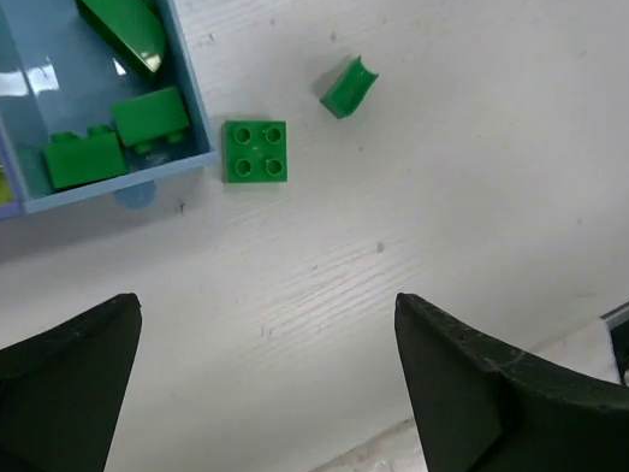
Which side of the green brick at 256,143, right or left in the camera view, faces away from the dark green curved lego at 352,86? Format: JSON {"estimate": "left"}
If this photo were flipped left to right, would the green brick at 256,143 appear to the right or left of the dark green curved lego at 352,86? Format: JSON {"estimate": "right"}
